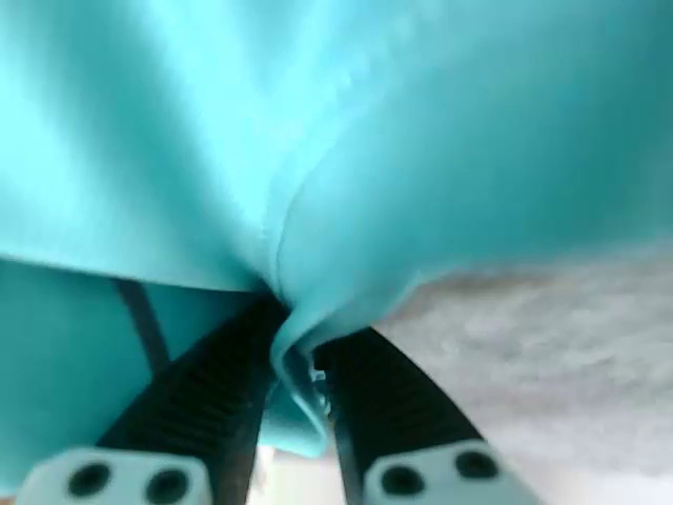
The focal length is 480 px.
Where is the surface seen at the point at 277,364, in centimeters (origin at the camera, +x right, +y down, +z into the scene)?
(-1.3, 2.8, 11.4)

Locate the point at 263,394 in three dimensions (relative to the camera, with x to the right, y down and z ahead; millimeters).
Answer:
(-15, 33, 105)

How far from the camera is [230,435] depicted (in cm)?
8.6

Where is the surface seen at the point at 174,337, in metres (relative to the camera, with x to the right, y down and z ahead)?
(-0.042, 0.024, 0.126)

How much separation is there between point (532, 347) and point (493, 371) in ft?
0.090

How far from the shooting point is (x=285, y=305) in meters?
0.120

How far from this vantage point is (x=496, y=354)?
152 millimetres

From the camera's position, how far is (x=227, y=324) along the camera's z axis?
11.7 centimetres

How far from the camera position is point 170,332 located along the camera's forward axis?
0.126 m

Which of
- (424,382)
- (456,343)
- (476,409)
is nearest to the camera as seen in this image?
(424,382)

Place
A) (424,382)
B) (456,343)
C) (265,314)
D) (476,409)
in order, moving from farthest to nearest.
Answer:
(476,409) → (456,343) → (265,314) → (424,382)

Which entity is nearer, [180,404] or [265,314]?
[180,404]

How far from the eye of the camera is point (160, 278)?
0.346 feet

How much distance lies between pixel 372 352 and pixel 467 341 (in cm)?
5.0

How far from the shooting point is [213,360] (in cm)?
10.4

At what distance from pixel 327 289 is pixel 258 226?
2.1cm

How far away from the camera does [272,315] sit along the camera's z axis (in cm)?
12.1

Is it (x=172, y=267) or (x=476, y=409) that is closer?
(x=172, y=267)

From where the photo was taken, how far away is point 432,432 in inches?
3.37

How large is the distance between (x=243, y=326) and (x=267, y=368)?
1.3cm

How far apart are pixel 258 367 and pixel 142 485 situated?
0.114 feet

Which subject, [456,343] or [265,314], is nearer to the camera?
[265,314]
